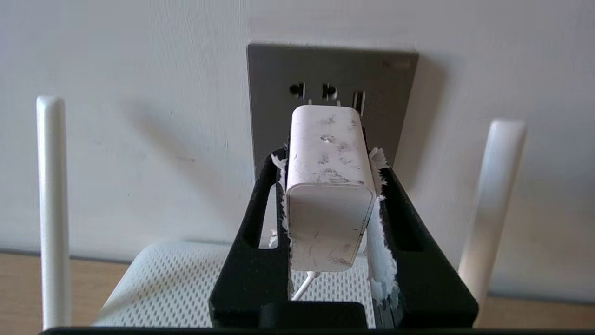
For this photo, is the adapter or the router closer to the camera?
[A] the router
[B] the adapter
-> B
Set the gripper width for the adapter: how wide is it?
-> 3 cm
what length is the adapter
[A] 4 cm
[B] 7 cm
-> B
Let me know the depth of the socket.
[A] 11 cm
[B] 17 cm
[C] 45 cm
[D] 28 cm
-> B
